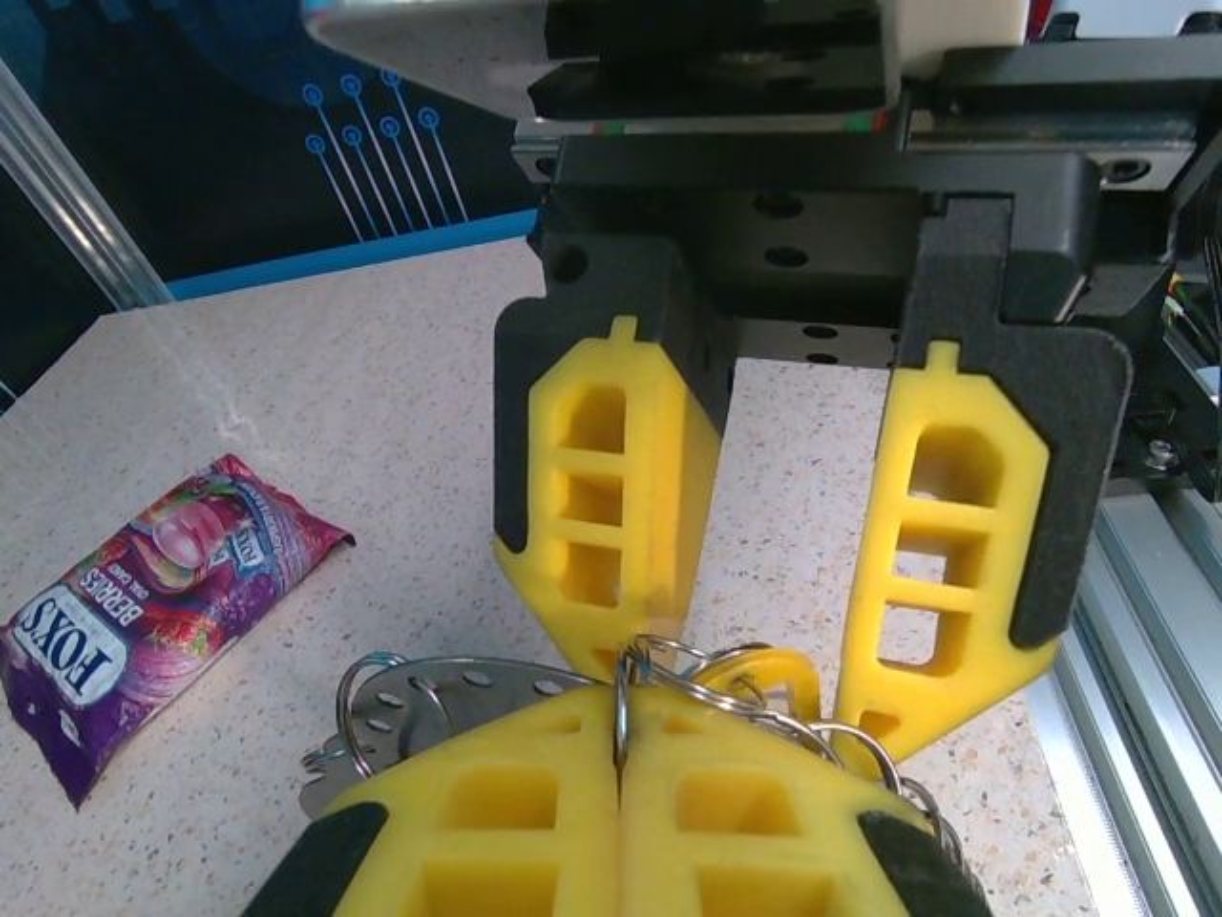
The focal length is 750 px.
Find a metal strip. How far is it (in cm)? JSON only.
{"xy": [35, 157], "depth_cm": 65.9}
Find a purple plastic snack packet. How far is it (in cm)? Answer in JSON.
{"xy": [104, 648], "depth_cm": 35.1}
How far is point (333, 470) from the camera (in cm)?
45.5
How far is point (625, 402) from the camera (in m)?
0.107
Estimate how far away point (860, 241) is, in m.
0.104
